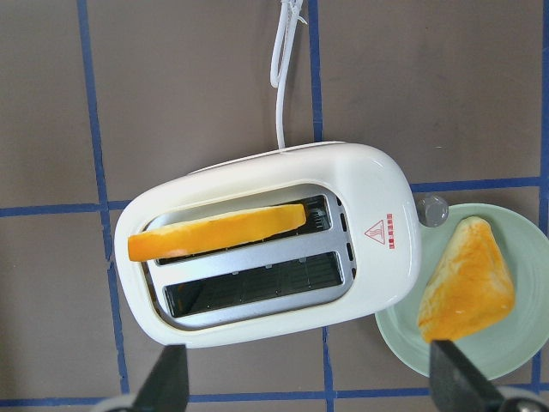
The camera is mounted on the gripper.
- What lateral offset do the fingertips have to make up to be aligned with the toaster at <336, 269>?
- It comes to 0.033m right.
